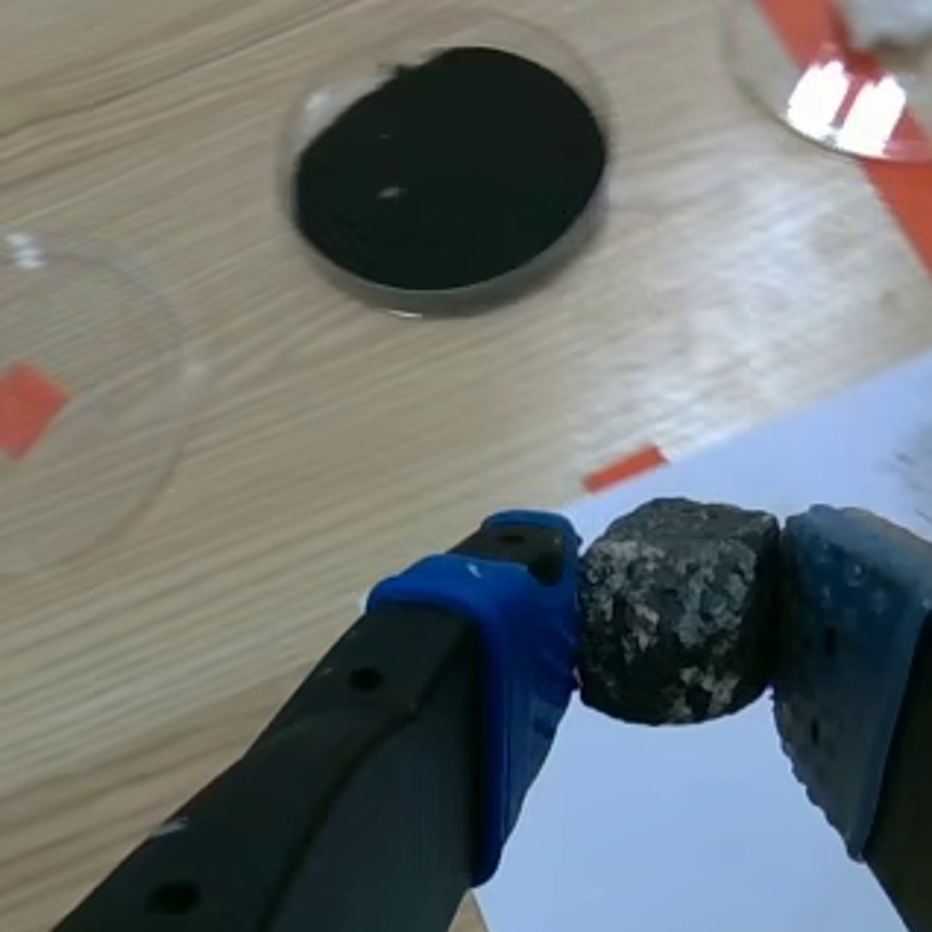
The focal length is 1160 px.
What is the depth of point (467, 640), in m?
0.112
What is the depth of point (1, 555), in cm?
28.0
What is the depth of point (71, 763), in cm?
26.3
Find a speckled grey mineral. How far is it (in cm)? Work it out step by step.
Position in the image: (672, 602)
Edges: (580, 606), (776, 619)
Size in pixels = √((776 − 580)² + (619 − 606)²) = 196 px
Actual size ≈ 2.4 cm
Distance from the camera = focal length × actual size / size in pixels = 1160 × 2.4 / 196 = 14.2 cm
